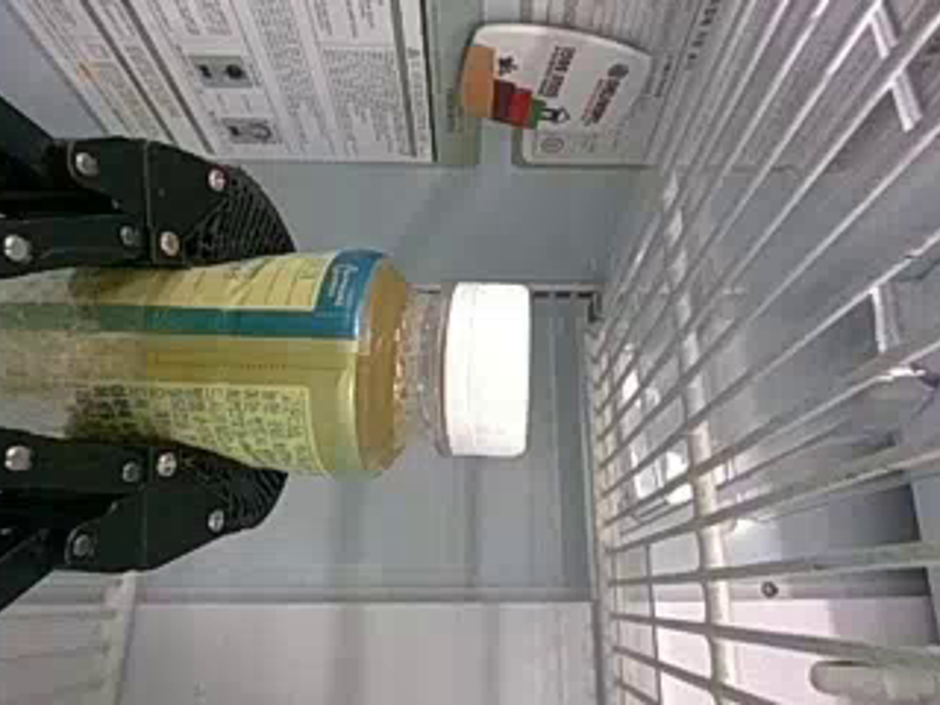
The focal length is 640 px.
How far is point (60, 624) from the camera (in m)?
0.33
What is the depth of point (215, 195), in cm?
15.3
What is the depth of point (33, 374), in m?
0.14
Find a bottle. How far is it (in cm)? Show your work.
Position in the image: (286, 362)
Edges: (248, 262), (248, 462)
Size in pixels = 462 - 262 = 200 px
Actual size: about 4.6 cm
Distance = focal length * actual size / size in pixels = 640 * 4.6 / 200 = 14.7 cm
